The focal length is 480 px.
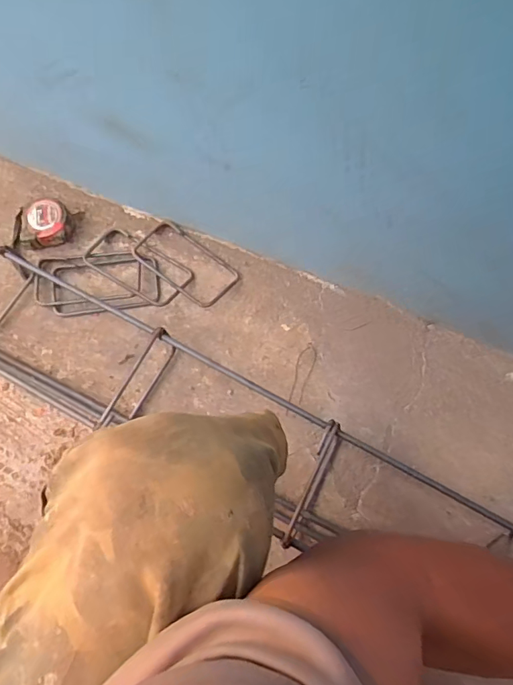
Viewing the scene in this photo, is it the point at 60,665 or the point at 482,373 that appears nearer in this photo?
the point at 60,665

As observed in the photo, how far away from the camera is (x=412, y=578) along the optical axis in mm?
279

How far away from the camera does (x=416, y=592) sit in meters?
0.271

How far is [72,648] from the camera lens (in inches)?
8.35

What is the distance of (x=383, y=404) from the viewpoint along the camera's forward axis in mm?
636

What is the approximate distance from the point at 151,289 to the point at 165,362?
4.38 inches

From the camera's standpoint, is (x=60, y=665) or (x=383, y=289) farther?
(x=383, y=289)

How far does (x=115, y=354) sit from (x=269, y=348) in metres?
0.211

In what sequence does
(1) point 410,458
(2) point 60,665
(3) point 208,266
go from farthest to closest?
(3) point 208,266
(1) point 410,458
(2) point 60,665

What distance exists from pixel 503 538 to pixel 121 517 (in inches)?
21.04

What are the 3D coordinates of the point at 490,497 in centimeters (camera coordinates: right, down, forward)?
(30.5, 20.2, 62.6)

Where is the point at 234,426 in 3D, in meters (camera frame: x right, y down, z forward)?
(-0.013, 0.050, 0.286)

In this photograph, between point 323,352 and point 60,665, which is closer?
point 60,665

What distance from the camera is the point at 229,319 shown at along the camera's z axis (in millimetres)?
677

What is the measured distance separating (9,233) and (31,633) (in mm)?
640

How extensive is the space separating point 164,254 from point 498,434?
52.8 centimetres

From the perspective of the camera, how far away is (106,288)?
0.692 m

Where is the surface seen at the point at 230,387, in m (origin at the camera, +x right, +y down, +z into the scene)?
(-0.035, 0.060, 0.644)

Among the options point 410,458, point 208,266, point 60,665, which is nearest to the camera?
point 60,665

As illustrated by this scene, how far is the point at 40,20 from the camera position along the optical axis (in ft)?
2.280

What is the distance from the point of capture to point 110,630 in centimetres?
21.2

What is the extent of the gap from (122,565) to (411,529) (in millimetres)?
455

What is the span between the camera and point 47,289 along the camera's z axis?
0.687 meters
